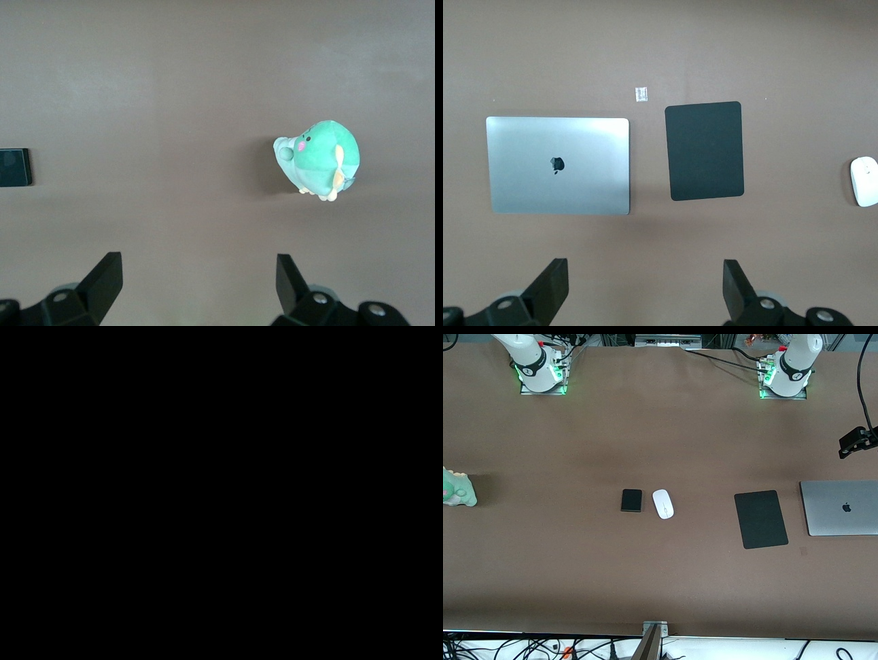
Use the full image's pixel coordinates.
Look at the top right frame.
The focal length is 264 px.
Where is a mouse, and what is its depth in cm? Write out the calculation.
Pixel: (865, 181)
Edges: (863, 157), (863, 206)
Size in the image = 206 - 157 = 49 px
Actual size ≈ 11.1 cm
Distance = focal length * actual size / size in the image = 264 * 11.1 / 49 = 59.8 cm
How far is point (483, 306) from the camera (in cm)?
61.9
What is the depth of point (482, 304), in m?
0.618
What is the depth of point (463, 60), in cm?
54.7
